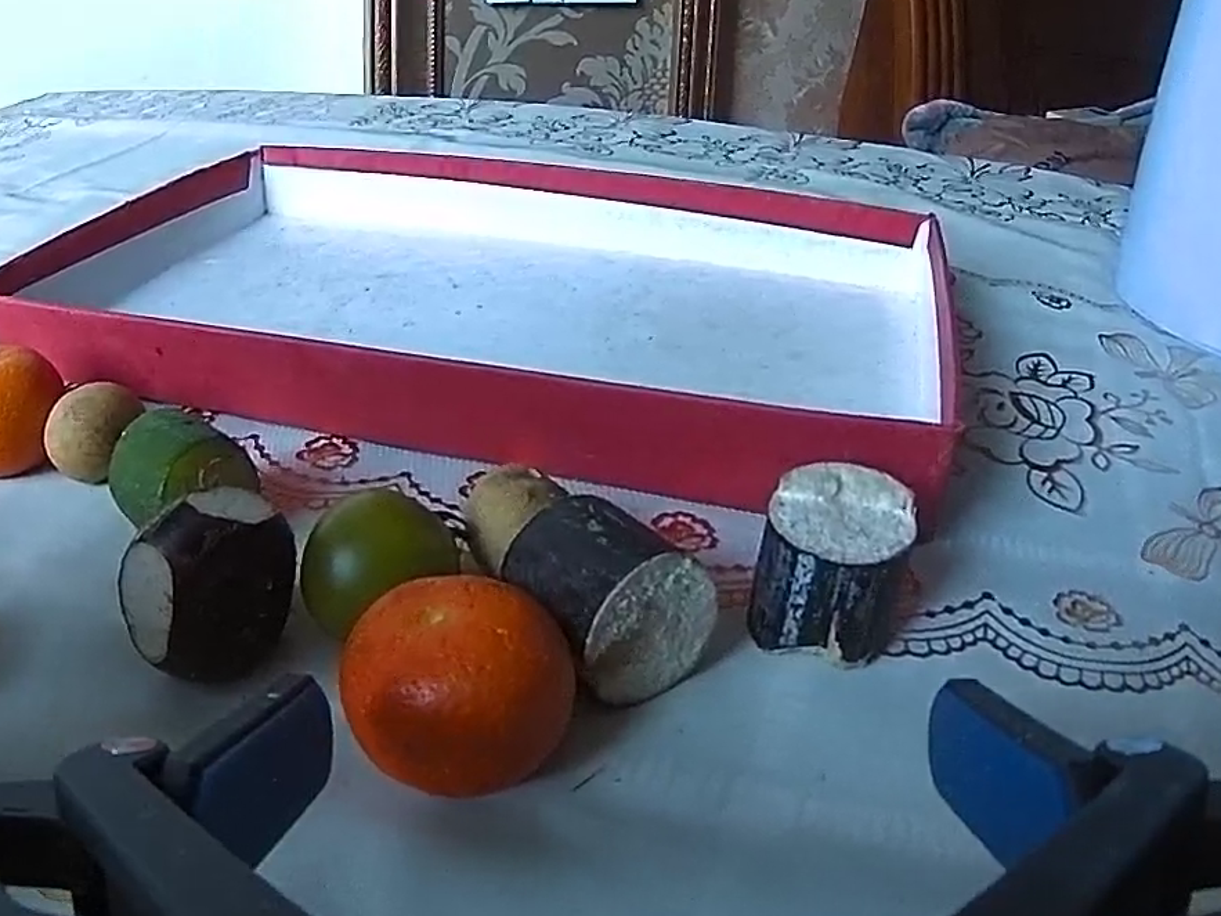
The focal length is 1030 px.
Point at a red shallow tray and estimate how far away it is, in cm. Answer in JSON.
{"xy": [678, 338], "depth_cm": 36.3}
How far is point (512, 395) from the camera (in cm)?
26.7
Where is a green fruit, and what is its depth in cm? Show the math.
Location: (371, 538)
Edge pixels: (303, 592), (436, 515)
Apparent span = sqrt((436 - 303)^2 + (592 - 515)^2) = 154 px
Real span ≈ 3.3 cm
Distance from the camera = focal length * real span / apparent span = 1030 * 3.3 / 154 = 22.1 cm
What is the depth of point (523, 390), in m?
0.27
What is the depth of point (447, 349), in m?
0.35
